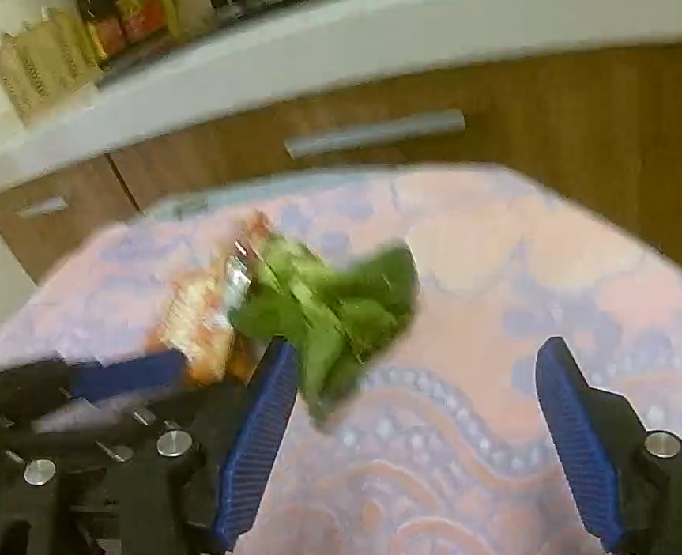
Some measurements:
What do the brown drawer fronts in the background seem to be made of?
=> Wood or wood-look laminate
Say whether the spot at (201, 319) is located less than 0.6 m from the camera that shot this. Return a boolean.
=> true
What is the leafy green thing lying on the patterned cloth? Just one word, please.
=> Vegetable
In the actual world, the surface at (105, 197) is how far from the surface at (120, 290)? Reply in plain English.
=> The distance is about 0.242 m.
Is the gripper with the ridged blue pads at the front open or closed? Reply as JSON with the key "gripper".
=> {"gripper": "open"}
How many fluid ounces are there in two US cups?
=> Two US cups hold 16 US fluid ounces.
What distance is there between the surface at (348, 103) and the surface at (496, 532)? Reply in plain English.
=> They're about 0.300 m apart.
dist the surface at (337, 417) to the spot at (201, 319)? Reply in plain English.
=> About 0.102 m apart.
